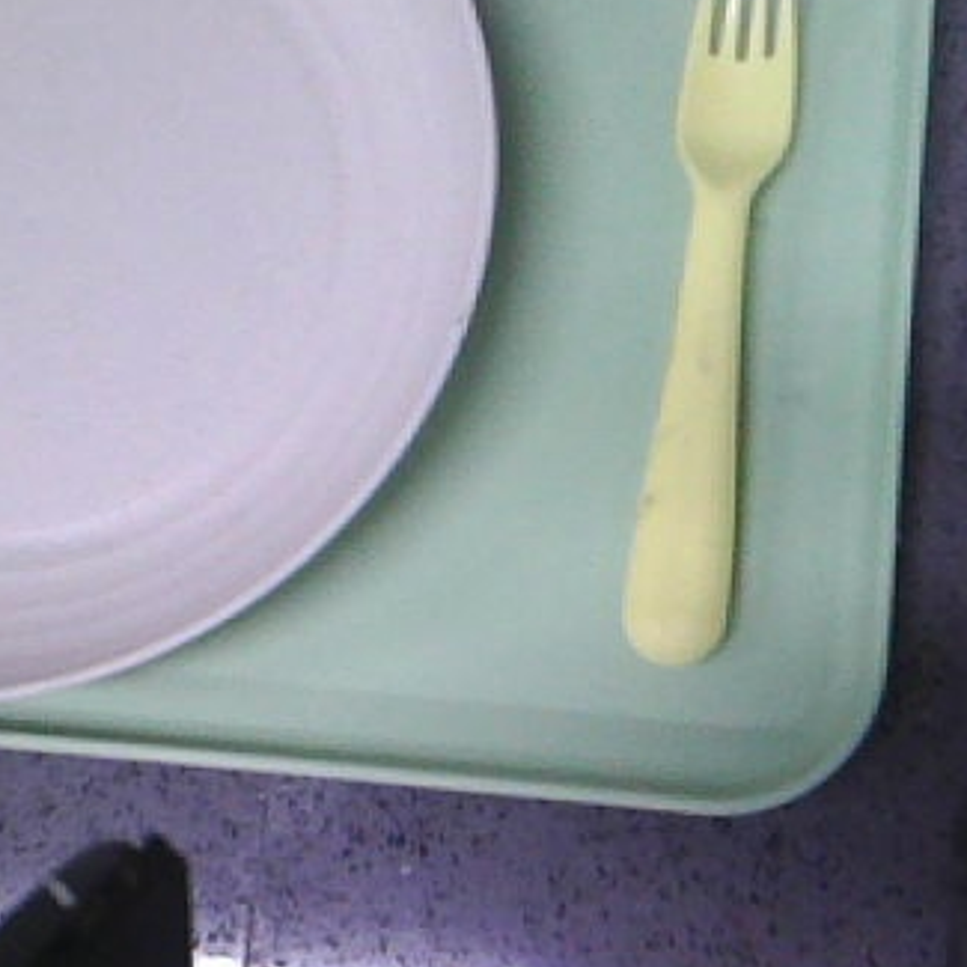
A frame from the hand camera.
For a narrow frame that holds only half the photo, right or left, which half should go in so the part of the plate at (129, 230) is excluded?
right
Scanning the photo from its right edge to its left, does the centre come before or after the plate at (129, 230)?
before
